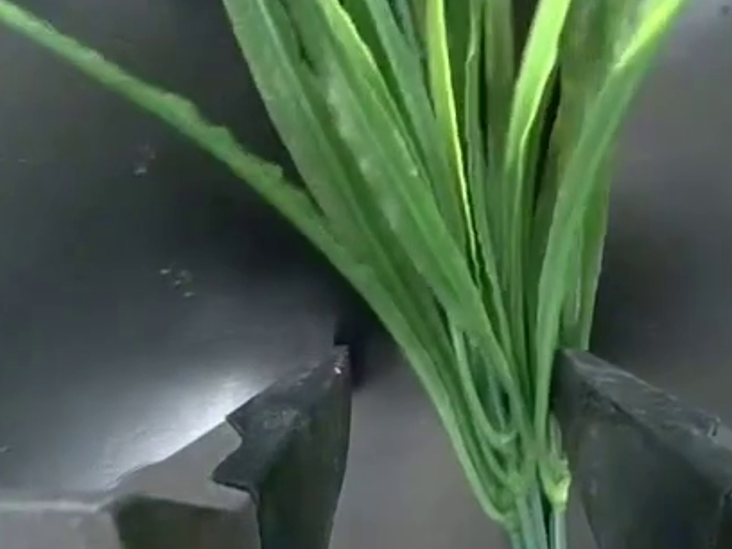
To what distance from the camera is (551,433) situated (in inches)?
4.25

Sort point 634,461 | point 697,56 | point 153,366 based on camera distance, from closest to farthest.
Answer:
1. point 634,461
2. point 697,56
3. point 153,366

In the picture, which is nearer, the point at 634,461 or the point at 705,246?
the point at 634,461

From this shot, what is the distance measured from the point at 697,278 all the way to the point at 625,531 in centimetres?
5.4

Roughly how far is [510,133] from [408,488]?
75 mm

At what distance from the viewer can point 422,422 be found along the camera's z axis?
116mm

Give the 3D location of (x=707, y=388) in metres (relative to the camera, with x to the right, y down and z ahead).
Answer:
(0.070, 0.023, 0.113)

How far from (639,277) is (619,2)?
4.9 centimetres

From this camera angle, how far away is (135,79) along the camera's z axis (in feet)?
0.34

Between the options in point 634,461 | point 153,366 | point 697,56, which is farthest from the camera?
point 153,366

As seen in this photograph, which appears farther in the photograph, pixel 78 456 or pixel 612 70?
pixel 78 456

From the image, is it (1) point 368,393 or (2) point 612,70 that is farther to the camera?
(1) point 368,393

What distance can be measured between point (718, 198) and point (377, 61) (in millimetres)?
68

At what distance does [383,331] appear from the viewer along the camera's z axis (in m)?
0.11

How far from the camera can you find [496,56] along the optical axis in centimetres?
9.4

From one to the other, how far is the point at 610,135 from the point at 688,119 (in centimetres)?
1.9

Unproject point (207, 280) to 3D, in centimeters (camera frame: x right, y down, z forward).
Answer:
(-3.0, 0.1, 11.4)

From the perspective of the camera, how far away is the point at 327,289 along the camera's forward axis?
4.36 inches

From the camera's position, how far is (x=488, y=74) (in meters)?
0.10

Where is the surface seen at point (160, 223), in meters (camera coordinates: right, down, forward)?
(-0.038, -0.010, 0.112)

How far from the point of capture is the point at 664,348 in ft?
0.36

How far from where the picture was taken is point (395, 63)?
9.4 centimetres

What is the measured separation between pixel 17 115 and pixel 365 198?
0.217 feet
